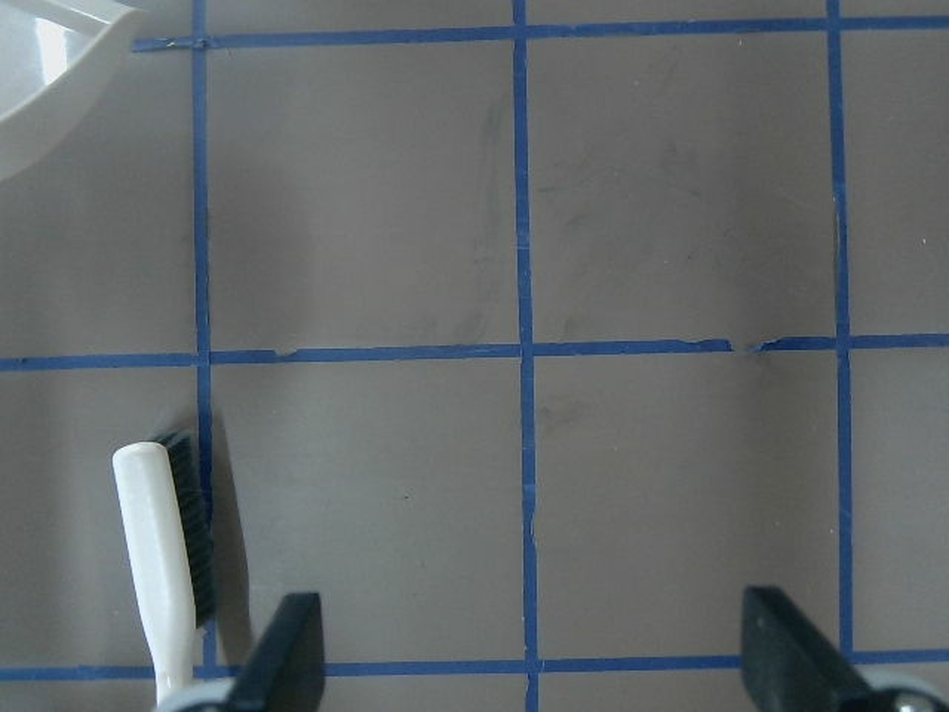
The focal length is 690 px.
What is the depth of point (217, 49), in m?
0.513
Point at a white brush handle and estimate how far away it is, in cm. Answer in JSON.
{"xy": [143, 470], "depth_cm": 46.6}
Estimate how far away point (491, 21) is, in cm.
51.1
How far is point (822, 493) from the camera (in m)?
0.513
